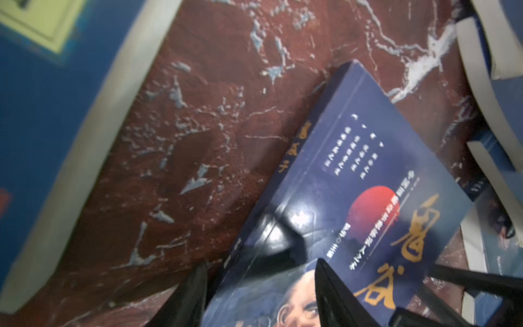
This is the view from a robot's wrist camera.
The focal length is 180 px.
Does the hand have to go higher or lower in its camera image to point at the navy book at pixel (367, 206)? up
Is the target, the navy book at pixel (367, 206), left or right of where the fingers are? right
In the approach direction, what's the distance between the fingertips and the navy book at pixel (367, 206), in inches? 0.9 inches
